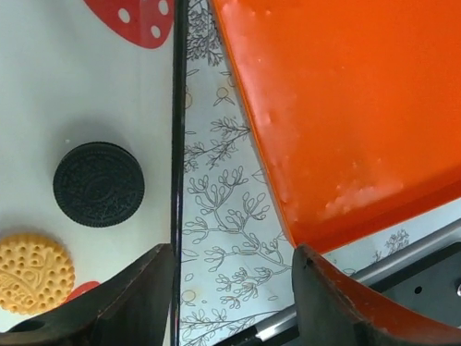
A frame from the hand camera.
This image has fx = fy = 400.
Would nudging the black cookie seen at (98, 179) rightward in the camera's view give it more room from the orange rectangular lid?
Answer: no
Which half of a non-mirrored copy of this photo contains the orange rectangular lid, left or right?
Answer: right
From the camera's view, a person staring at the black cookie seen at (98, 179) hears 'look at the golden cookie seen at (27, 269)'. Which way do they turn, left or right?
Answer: left
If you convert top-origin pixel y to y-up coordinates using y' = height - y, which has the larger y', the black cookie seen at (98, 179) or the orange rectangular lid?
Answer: the orange rectangular lid
